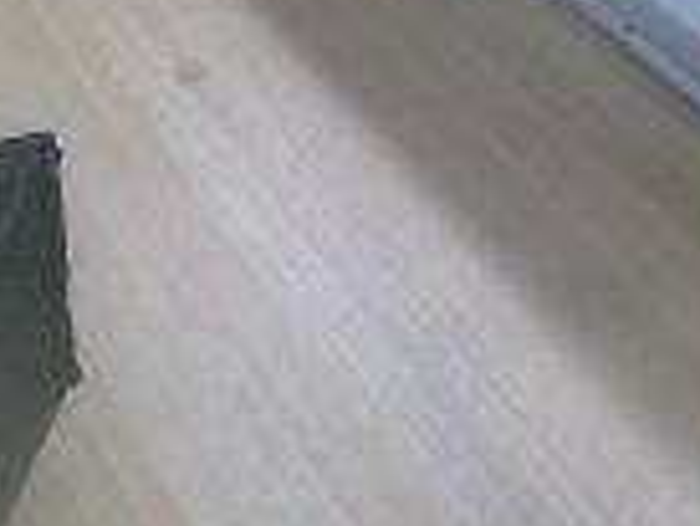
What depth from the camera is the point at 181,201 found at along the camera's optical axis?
0.653 ft

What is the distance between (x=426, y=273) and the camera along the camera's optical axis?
187 millimetres

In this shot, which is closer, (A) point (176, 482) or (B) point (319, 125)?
(A) point (176, 482)

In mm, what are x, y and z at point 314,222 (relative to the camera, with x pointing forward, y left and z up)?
(194, 6, 7)

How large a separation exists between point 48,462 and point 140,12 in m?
0.098

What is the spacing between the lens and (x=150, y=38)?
0.222m

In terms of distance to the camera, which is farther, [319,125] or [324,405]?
[319,125]

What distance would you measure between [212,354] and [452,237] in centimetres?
4.5

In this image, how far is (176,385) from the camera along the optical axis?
0.588 ft

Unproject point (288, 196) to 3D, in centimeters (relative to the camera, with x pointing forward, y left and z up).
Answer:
(19.7, 1.1, 1.2)

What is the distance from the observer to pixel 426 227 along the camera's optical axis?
0.192 m

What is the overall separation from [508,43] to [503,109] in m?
0.017

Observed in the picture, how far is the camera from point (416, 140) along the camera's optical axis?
0.203 m

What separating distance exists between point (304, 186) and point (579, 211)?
0.049m

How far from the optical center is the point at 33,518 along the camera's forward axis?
6.64 inches

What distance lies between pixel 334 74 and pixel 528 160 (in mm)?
42

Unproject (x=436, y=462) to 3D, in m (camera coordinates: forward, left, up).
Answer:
(0.169, -0.013, -0.029)

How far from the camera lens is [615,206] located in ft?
0.627

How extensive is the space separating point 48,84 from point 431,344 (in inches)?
3.73

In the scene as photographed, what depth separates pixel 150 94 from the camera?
214 mm
